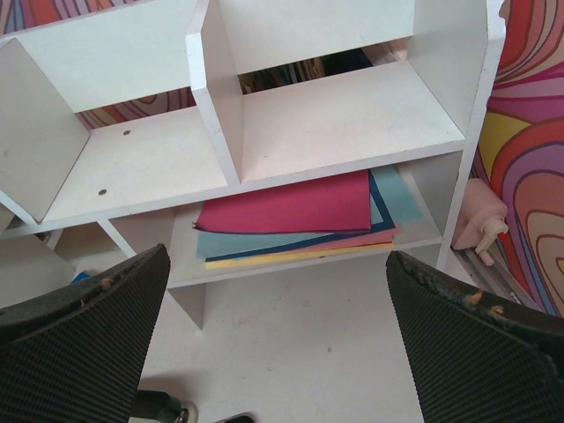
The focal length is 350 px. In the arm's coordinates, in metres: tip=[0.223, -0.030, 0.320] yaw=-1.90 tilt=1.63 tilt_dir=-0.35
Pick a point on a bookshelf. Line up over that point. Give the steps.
Bookshelf: at (410, 115)
Spot straight below the gripper: (302, 328)
Offset right in the image ≈ 0.103 m
Offset up in the image ≈ 0.186 m
Image right, in the arm's axes = (cos(yaw), sin(yaw)) = (cos(-1.90), sin(-1.90)) = (-0.323, -0.946)
Image up, in the arm's axes = (-sin(yaw), cos(yaw)) = (0.946, -0.323)
Move = offset right × image right + offset up × image up = 0.103 × (-0.323, -0.946) + 0.186 × (0.946, -0.323) = (0.143, -0.158) m
New position = tip + move = (0.223, -0.030) + (0.143, -0.158) = (0.366, -0.188) m
Distance to move = √(0.143² + (-0.158)²) = 0.213 m
Lined up to begin with (within 0.02 m)? 0.213 ≥ 0.02, so no
